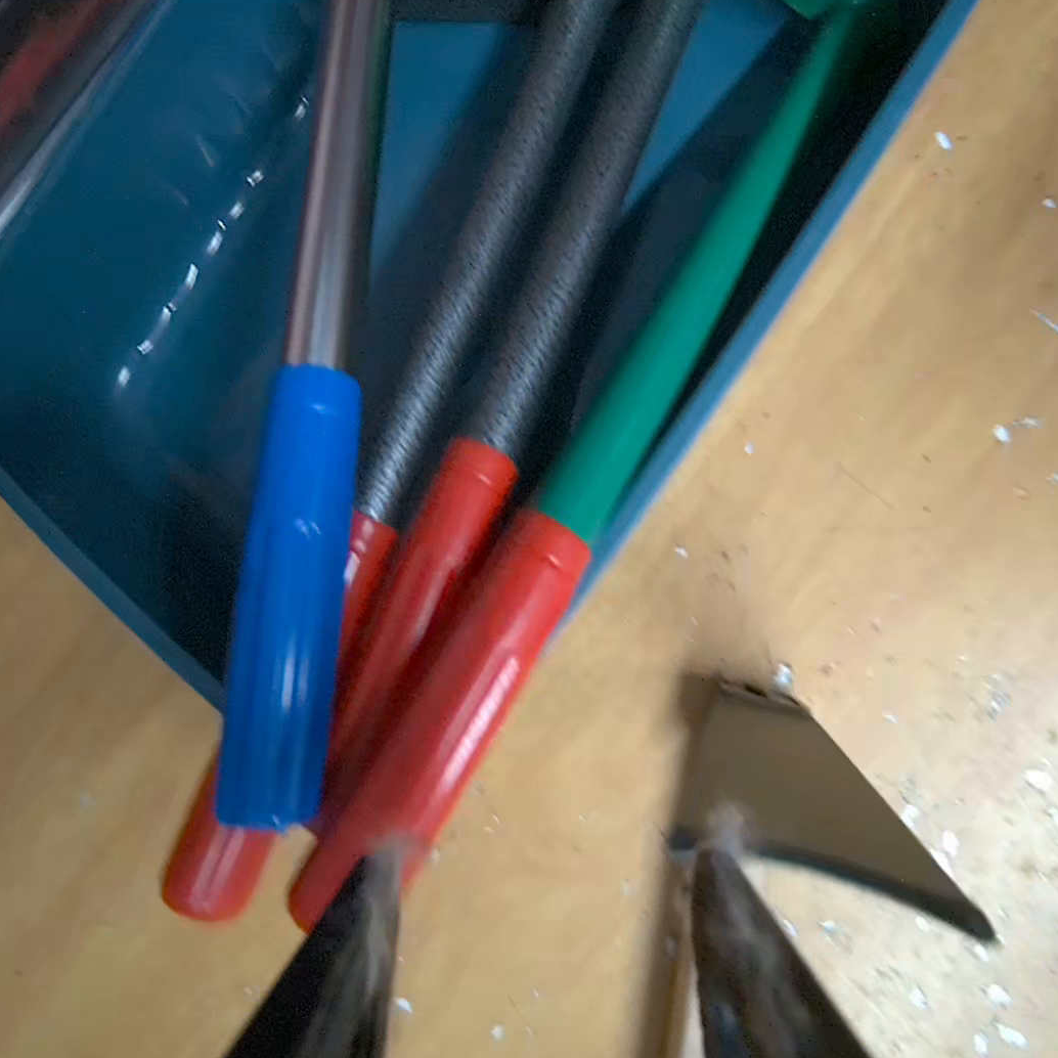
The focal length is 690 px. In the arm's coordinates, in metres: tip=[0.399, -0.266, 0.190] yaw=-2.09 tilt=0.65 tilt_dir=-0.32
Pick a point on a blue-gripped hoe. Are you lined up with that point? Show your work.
Blue-gripped hoe: pixel (289, 594)
Spot straight below the gripper: (588, 708)
Gap right in the picture ~ -0.069 m
Gap up in the picture ~ 0.039 m
Picture right, in the arm's axes = (cos(yaw), sin(yaw)) = (cos(-2.09), sin(-2.09)) = (-0.496, -0.868)
Picture up, in the arm's axes = (-sin(yaw), cos(yaw)) = (0.868, -0.496)
Move = gap right * picture right + gap up * picture up = -0.069 * (-0.496, -0.868) + 0.039 * (0.868, -0.496) = (0.068, 0.041) m
Target = tip + move = (0.399, -0.266) + (0.068, 0.041) = (0.467, -0.225) m
Distance to move = sqrt(0.068**2 + 0.041**2) = 0.079 m
Lined up (within 0.02 m)? 0.079 >= 0.02, so no
